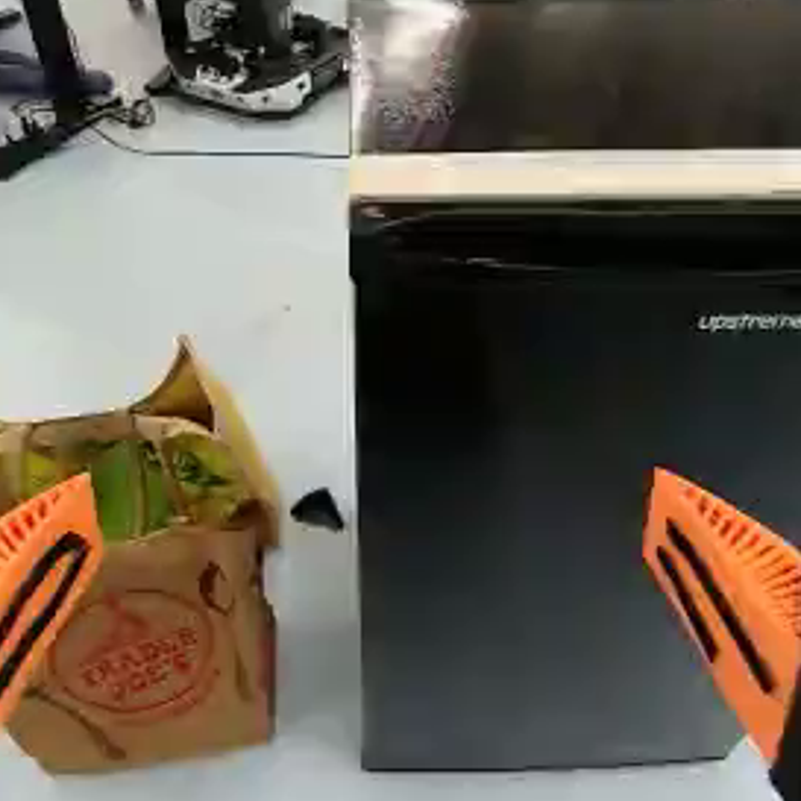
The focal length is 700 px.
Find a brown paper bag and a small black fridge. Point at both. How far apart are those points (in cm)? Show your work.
Brown paper bag: pixel (156, 670), depth: about 81.0 cm
Small black fridge: pixel (711, 239), depth: about 37.2 cm
Difference across the image: about 61.0 cm
Depth difference = 81.0 - 37.2 = 43.8 cm
Straight-line distance = sqrt(difference across the image^2 + depth difference^2) = sqrt(61.0^2 + 43.8^2) = 75.1 cm
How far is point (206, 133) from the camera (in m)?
2.26
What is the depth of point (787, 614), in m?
0.12
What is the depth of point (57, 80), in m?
2.08
